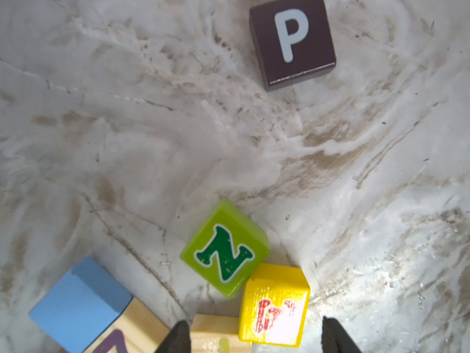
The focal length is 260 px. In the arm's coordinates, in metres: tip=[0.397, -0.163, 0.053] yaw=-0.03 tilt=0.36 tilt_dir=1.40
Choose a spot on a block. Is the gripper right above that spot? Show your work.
Block: pixel (225, 250)
Spot straight below the gripper: (256, 299)
Gap right in the picture ≈ -0.013 m
Gap up in the picture ≈ 0.022 m
Picture right, in the arm's axes = (cos(yaw), sin(yaw)) = (cos(-0.03), sin(-0.03)) = (1.000, -0.030)
Picture up, in the arm's axes = (-sin(yaw), cos(yaw)) = (0.030, 1.000)
Move = gap right × picture right + gap up × picture up = -0.013 × (1.000, -0.030) + 0.022 × (0.030, 1.000) = (-0.012, 0.022) m
New position = tip + move = (0.397, -0.163) + (-0.012, 0.022) = (0.385, -0.141) m
Length of the move = √((-0.012)² + 0.022²) = 0.025 m
Lined up (within 0.02 m)? 0.025 ≥ 0.02, so no
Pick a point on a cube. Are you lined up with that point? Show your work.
Cube: pixel (291, 32)
Spot straight below the gripper: (256, 299)
Gap right in the picture ≈ 0.014 m
Gap up in the picture ≈ 0.104 m
Picture right, in the arm's axes = (cos(yaw), sin(yaw)) = (cos(-0.03), sin(-0.03)) = (1.000, -0.030)
Picture up, in the arm's axes = (-sin(yaw), cos(yaw)) = (0.030, 1.000)
Move = gap right × picture right + gap up × picture up = 0.014 × (1.000, -0.030) + 0.104 × (0.030, 1.000) = (0.017, 0.104) m
New position = tip + move = (0.397, -0.163) + (0.017, 0.104) = (0.414, -0.059) m
Length of the move = √(0.017² + 0.104²) = 0.105 m
Lined up (within 0.02 m)? 0.105 ≥ 0.02, so no
